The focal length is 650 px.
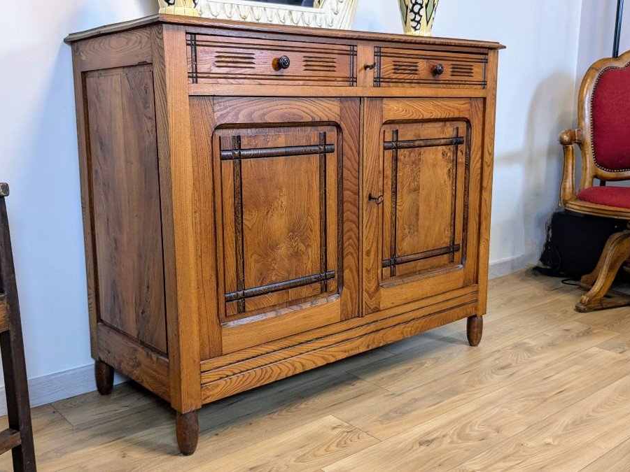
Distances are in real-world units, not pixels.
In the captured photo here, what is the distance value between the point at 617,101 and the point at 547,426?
170 centimetres

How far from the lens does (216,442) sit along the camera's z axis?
5.36 feet

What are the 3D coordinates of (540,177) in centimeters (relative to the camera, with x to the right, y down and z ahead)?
(114, -30, 336)

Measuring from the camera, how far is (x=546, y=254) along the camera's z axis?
10.6 feet

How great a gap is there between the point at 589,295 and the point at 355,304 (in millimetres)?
1304

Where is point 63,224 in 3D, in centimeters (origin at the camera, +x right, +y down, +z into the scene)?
(-71, -3, 182)

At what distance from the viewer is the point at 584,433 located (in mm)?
1688

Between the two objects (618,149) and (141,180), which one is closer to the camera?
(141,180)

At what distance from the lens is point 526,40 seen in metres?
3.11

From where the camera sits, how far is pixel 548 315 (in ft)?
8.62

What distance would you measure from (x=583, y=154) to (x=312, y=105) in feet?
5.65

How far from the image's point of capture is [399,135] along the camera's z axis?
1.90 m

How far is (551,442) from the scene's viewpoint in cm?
164

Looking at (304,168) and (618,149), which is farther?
(618,149)

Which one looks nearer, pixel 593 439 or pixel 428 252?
pixel 593 439

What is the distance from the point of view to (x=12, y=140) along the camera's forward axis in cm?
169

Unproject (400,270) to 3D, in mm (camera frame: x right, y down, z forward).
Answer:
(258, 106, 1994)

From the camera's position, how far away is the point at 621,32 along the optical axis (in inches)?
127

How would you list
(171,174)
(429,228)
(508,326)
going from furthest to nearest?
(508,326) → (429,228) → (171,174)

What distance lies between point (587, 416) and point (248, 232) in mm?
1041

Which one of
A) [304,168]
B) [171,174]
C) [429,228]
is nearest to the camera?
[171,174]

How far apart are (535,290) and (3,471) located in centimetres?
228

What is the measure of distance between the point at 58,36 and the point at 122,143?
397 mm
